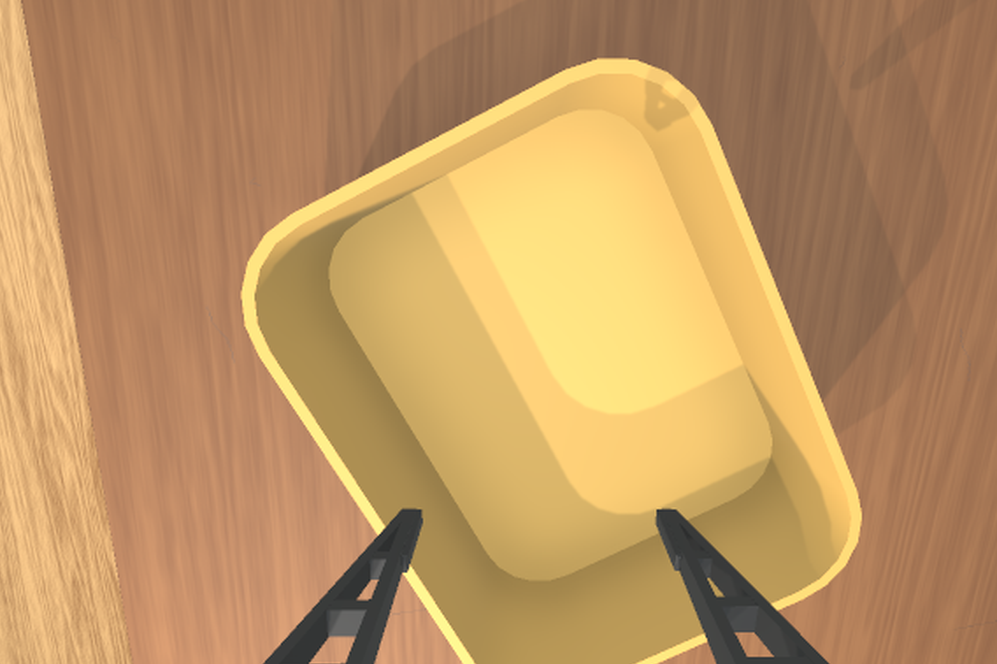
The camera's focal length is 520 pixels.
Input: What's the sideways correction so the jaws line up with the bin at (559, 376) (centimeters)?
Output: right by 1.5 centimeters
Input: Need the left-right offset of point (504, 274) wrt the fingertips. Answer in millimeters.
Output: left by 13 millimeters
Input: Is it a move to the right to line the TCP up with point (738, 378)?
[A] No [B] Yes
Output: B
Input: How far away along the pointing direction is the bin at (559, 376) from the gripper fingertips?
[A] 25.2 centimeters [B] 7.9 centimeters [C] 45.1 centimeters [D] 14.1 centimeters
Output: D
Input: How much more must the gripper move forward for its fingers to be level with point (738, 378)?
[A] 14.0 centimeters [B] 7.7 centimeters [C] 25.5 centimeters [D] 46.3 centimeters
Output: A
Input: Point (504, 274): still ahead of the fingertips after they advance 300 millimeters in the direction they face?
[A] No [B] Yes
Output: A
